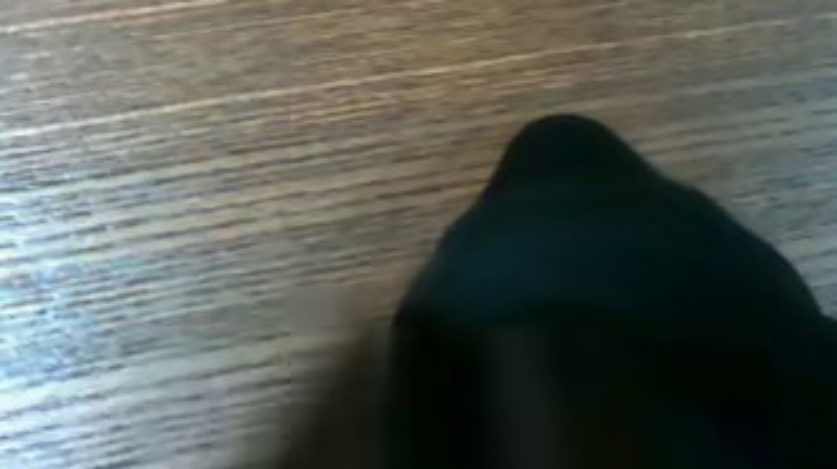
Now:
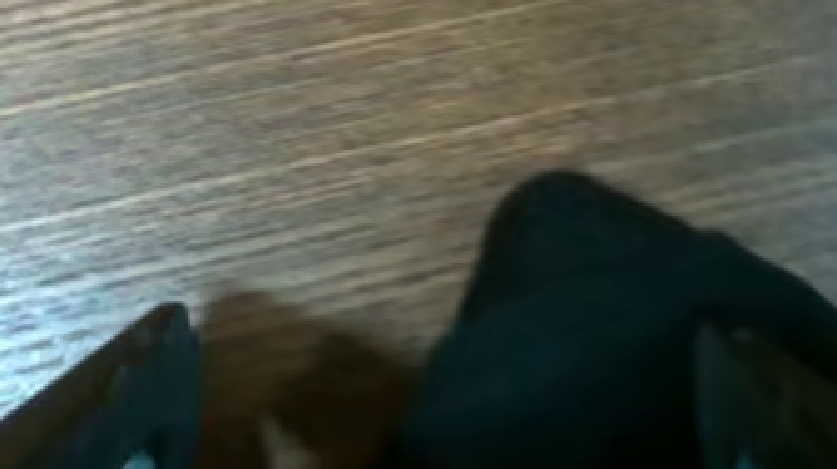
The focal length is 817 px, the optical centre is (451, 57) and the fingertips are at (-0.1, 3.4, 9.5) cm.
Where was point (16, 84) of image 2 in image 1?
out of view
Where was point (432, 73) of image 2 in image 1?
[454, 12]
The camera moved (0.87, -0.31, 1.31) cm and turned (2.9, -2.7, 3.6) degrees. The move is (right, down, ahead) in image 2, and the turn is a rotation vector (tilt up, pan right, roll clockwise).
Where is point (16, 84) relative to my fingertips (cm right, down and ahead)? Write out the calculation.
Same point in image 1: out of view, so can't triangulate
Depth by eye ≈ 10.9 cm
Right of the camera = (x − centre x) × depth ÷ focal length = (16 − 451) × 10.9 ÷ 817 = -5.8 cm
Down from the camera = (y − centre y) × depth ÷ focal length = (84 − 57) × 10.9 ÷ 817 = 0.4 cm
Offset = (right, down, depth) − fingertips = (-5.8, 0.4, 10.9) − (-0.1, 3.4, 9.5) = (-5.7, -3.0, 1.4) cm
If I closed now, would that point be between the fingertips? no
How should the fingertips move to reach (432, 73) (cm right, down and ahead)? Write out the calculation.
Same point in image 1: (454, 12)
Lens distortion: small
With the camera's turn undone = (454, 12) rotated by (-2.9, 2.7, -3.6) degrees = (491, 52)
Shift in x = 491 − 432 = 59 px
Pixels from centre = 491 − 451 = 40 px
Depth = (focal length × move right − pixels from centre × move ahead) ÷ shift = (817 × 0.87 − 40 × 1.31) ÷ 59 = (710.79 − 52.4) ÷ 59 = 658.39 ÷ 59 = 11.2 cm
Right of the camera = (x − centre x) × depth ÷ focal length = (432 − 451) × 11.2 ÷ 817 = -0.3 cm
Down from the camera = (y − centre y) × depth ÷ focal length = (73 − 57) × 11.2 ÷ 817 = 0.2 cm
Offset = (right, down, depth) − fingertips = (-0.3, 0.2, 11.2) − (-0.1, 3.4, 9.5) = (-0.2, -3.2, 1.7) cm
If I closed now, would that point be between the fingertips? no
